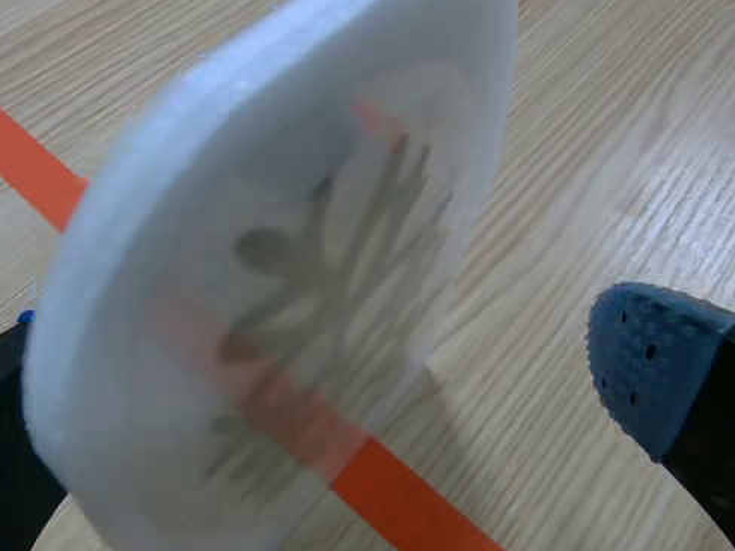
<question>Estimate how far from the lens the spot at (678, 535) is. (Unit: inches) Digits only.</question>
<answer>7.0</answer>
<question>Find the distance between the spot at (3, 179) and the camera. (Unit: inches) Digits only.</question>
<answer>9.1</answer>
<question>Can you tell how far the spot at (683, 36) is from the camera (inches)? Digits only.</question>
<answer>11.2</answer>
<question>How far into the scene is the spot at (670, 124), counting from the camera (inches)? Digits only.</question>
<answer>10.1</answer>
